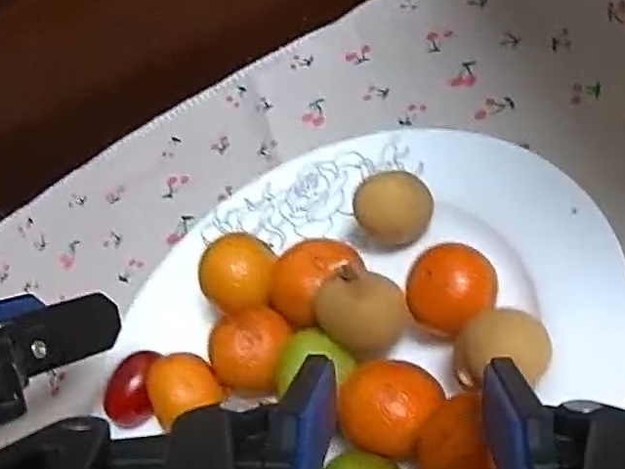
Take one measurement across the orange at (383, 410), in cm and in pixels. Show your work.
Physical size ~ 2.9 cm
Endpoints: (362, 450), (409, 362)
Apparent size = sqrt((409 - 362)**2 + (450 - 362)**2) = 100 px
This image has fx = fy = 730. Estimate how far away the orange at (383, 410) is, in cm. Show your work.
Distance from the camera = focal length * physical size / apparent size = 730 * 2.9 / 100 = 21.2 cm
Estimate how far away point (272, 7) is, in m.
0.41
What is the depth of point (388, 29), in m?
0.38
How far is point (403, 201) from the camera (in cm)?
26.1
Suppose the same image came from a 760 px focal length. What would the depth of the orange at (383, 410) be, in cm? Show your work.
Distance from the camera = focal length * physical size / apparent size = 760 * 2.9 / 100 = 22.0 cm
